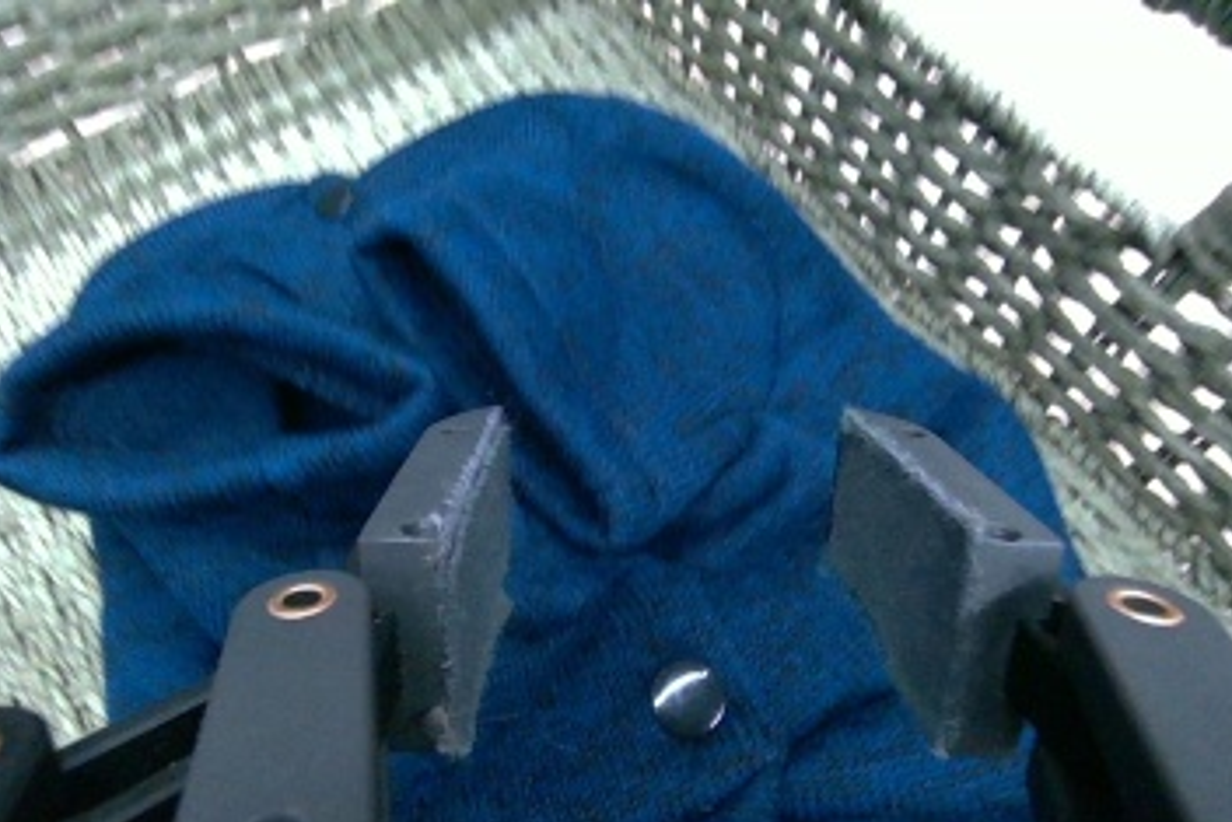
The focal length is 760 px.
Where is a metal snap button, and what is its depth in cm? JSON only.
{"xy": [687, 694], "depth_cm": 12.2}
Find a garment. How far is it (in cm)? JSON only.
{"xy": [617, 330], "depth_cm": 16.8}
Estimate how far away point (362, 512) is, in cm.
14.4
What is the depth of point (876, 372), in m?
0.176
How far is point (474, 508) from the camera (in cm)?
8.4
